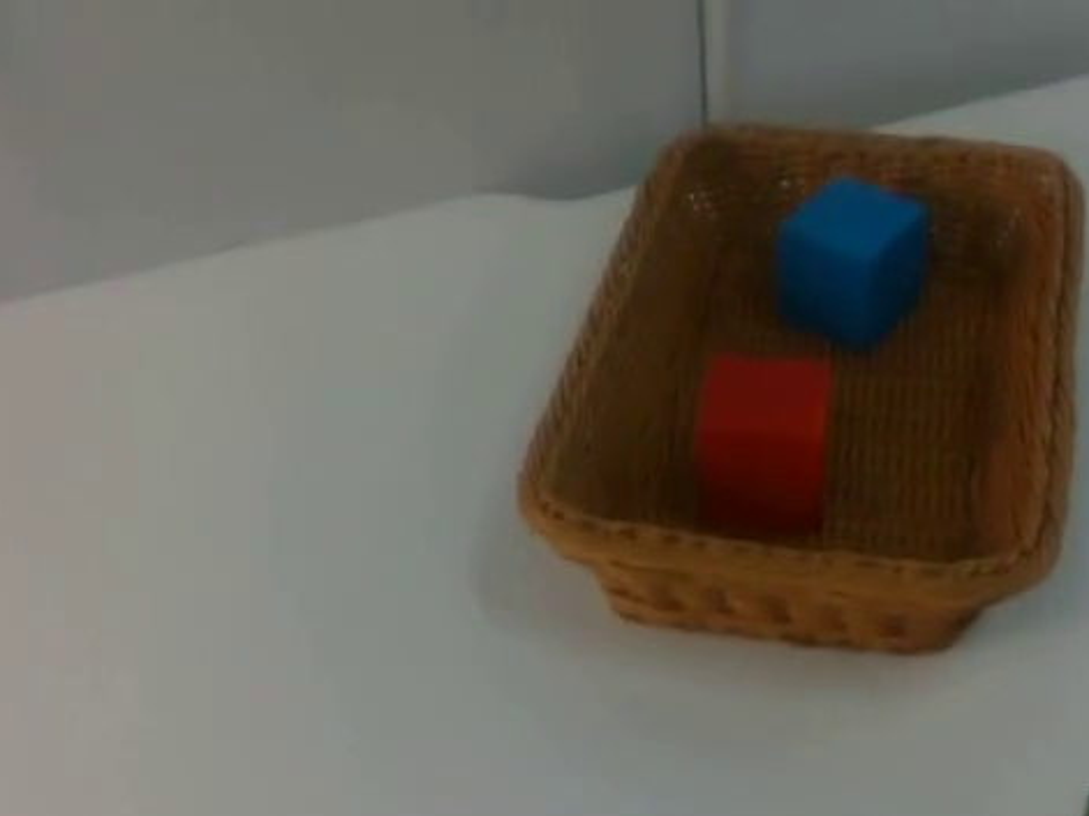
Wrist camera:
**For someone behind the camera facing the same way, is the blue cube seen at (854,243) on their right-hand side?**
yes

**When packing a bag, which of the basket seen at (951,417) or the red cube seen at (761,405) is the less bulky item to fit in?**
the red cube

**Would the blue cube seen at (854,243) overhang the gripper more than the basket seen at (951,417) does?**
no

